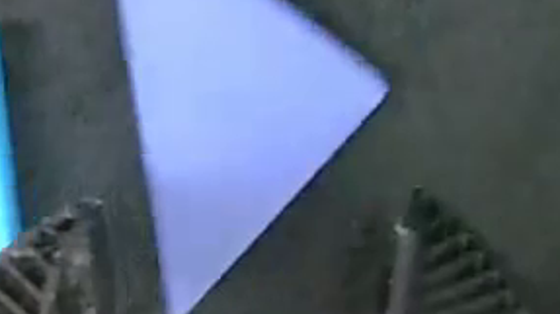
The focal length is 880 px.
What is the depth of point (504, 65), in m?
0.131
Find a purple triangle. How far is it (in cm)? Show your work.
Pixel: (248, 94)
Endpoints: (134, 99), (365, 62)
Apparent size = √((365 - 134)² + (99 - 62)²) = 234 px
Actual size ≈ 3.3 cm
Distance from the camera = focal length × actual size / apparent size = 880 × 3.3 / 234 = 12.4 cm
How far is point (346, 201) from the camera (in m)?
0.141
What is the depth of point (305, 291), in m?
0.148
